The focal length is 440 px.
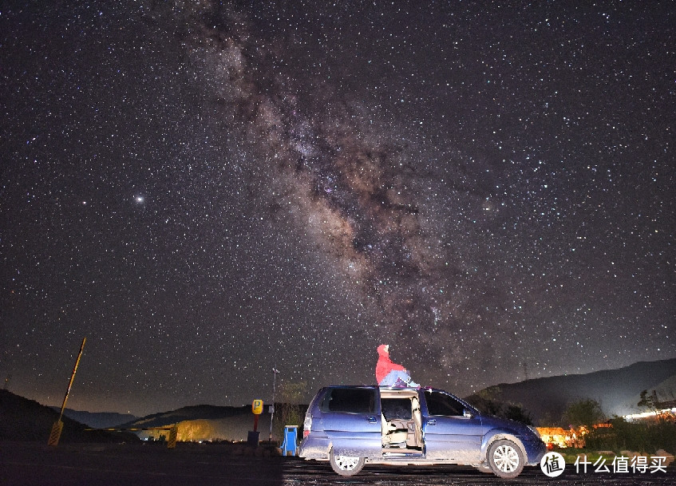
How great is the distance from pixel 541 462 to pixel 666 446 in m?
10.3

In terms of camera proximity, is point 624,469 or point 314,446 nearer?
point 314,446

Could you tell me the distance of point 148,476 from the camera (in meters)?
7.68

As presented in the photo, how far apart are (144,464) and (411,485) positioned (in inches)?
265

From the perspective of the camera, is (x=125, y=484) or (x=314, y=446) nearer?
(x=125, y=484)

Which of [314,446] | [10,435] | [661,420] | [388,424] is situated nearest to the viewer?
[314,446]

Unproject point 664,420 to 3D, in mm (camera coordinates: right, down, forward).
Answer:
(12422, 6773, 16891)

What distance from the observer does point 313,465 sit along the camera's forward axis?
1164cm

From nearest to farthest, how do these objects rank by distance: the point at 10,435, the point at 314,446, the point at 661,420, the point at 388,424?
the point at 314,446, the point at 388,424, the point at 661,420, the point at 10,435

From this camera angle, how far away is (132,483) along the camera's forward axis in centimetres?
678

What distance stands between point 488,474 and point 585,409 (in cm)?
2979

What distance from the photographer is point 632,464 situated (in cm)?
1166

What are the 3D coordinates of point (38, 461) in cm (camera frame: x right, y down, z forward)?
(-709, 518, 1051)

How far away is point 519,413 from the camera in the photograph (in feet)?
171

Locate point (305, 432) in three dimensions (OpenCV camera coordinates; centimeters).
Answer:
(-68, 395, 923)

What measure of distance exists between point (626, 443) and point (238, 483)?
54.1 feet

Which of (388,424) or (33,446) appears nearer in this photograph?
(388,424)

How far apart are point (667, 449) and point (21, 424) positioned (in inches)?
2500

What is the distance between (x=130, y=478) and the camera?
737 cm

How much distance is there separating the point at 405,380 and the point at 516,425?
11.0 feet

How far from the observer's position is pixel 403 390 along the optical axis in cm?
968

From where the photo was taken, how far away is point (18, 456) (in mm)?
12719

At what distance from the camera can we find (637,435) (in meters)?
16.9
